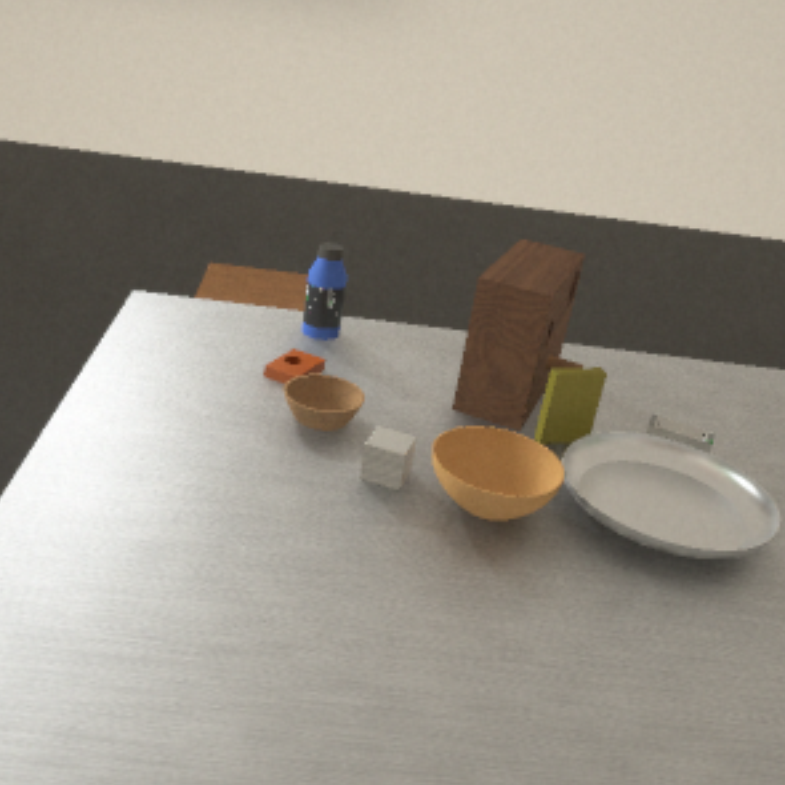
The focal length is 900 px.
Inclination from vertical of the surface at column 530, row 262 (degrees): 90
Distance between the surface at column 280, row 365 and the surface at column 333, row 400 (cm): 8.4
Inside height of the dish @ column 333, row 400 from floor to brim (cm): 2.5
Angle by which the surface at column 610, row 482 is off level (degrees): 0
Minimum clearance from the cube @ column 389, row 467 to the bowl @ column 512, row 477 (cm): 2.0
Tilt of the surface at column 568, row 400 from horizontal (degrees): 90
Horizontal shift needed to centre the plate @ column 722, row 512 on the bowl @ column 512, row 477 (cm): 17.4
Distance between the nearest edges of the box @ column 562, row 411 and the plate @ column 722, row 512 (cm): 2.5
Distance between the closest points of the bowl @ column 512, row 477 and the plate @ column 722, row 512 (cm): 1.7
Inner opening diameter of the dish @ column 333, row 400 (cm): 7.9
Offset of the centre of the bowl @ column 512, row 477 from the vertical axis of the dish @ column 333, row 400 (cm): 20.6
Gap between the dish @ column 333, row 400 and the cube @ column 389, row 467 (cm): 5.0
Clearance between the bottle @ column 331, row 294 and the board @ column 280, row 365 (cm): 7.2
